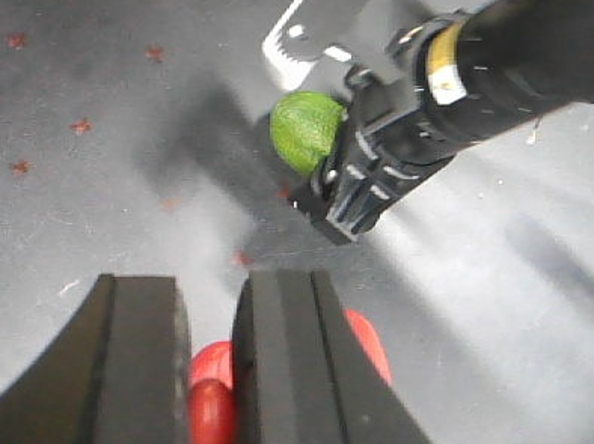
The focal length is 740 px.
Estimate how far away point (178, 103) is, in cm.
51.1
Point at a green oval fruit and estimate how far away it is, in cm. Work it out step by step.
Location: (308, 116)
Endpoints: (279, 154), (330, 98)
Size in pixels = sqrt((330 - 279)^2 + (154 - 98)^2) = 76 px
True size ≈ 4.8 cm
Distance from the camera = focal length * true size / size in pixels = 740 * 4.8 / 76 = 46.7 cm
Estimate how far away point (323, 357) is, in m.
0.09
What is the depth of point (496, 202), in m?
0.51
